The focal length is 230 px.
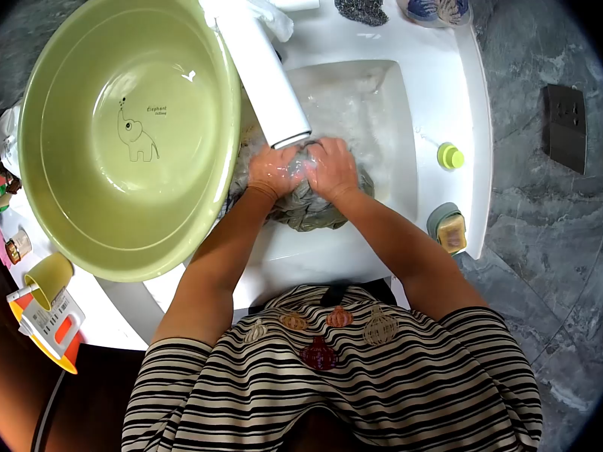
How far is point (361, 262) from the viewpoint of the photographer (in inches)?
19.46

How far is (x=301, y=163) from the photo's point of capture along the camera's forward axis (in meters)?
0.426

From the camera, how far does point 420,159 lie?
1.268ft

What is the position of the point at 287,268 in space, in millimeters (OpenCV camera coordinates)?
(-27, 86, 461)

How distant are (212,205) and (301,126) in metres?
0.136

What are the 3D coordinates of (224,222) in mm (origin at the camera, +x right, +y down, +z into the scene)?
(-130, -6, 377)

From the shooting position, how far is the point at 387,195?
1.724 ft

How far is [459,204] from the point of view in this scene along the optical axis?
436 mm

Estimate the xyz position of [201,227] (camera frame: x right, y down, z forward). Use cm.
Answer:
(-10.8, 0.2, 23.5)

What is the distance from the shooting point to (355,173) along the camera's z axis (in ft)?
1.475

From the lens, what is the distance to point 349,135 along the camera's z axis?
1.464ft

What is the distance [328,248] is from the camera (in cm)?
47.8

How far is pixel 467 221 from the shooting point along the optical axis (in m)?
0.476

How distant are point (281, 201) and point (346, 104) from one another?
9.53 inches

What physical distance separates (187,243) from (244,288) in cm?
26.8

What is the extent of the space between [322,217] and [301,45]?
33.3 cm

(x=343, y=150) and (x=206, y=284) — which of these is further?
(x=343, y=150)

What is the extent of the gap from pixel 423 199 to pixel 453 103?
8.49 inches

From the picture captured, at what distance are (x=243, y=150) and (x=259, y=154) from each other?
34mm

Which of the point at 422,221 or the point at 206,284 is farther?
the point at 422,221
